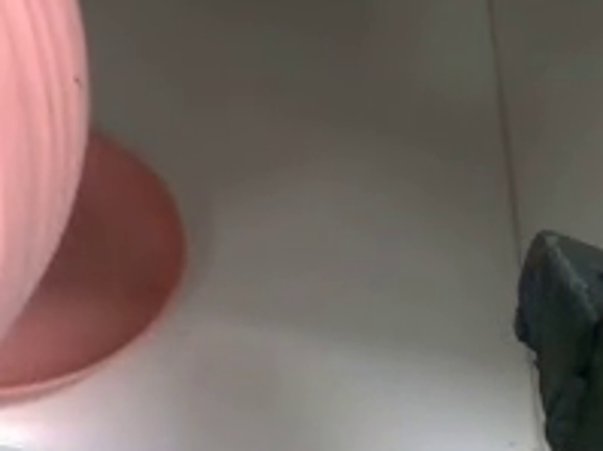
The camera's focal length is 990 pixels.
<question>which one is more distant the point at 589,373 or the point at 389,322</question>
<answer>the point at 389,322</answer>
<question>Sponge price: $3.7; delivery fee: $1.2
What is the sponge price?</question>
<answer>The sponge price is $3.7.</answer>
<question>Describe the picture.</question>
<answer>A pale surface with a thin seam has a round reddish-pink item and a ribbed pink object at the left, and a dark piece at the right.</answer>
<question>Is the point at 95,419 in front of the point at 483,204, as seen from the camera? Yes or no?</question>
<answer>yes</answer>
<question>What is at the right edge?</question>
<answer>It is a dark, rough-edged piece that looks like a gripper finger.</answer>
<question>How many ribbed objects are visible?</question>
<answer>There is one ribbed object.</answer>
